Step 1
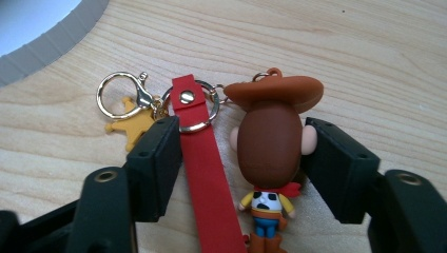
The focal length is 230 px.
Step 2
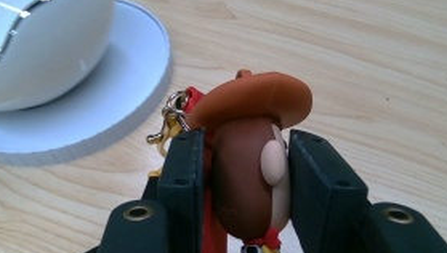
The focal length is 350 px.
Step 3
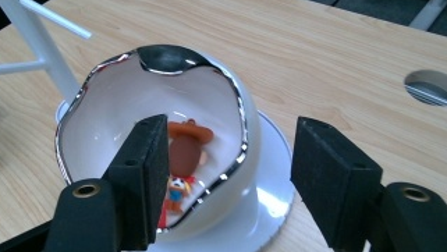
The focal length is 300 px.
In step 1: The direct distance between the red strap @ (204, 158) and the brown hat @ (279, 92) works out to 0.043 metres.
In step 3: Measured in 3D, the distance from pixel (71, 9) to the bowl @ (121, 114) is 0.317 metres.
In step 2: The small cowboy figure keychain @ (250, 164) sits 0.091 metres from the camera.
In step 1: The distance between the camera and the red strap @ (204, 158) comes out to 0.101 metres.
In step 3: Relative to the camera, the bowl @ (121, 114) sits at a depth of 0.247 metres.
